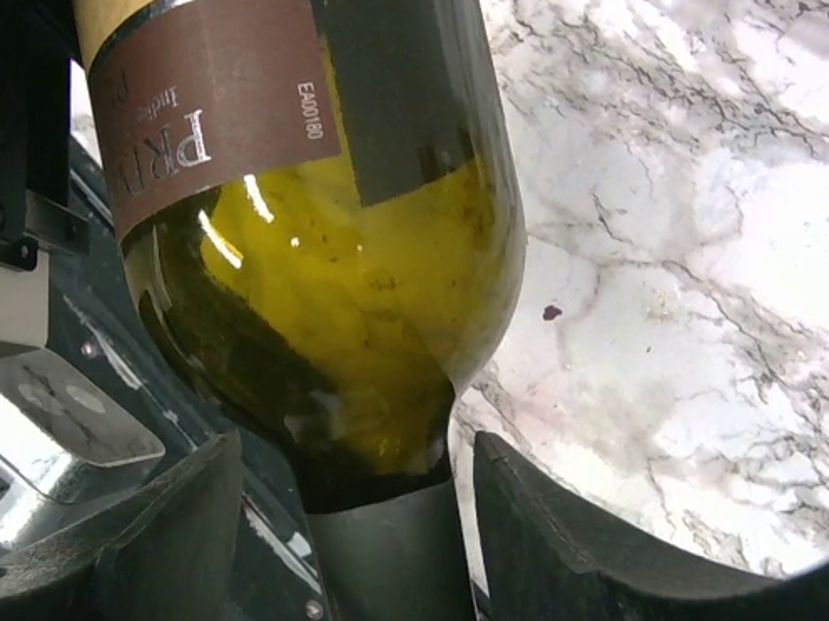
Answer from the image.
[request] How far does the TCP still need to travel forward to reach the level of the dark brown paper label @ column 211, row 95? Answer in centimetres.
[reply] Approximately 0.9 cm.
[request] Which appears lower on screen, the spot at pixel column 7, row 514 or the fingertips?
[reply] In the shot, the spot at pixel column 7, row 514 appears lower than the fingertips.
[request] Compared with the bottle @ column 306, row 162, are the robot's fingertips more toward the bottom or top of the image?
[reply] The robot's fingertips are nearer the bottom of the image than the bottle @ column 306, row 162.
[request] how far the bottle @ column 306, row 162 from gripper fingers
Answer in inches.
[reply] The bottle @ column 306, row 162 is 2.8 in away.
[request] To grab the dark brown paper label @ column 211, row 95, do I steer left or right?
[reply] From what I can see, left.
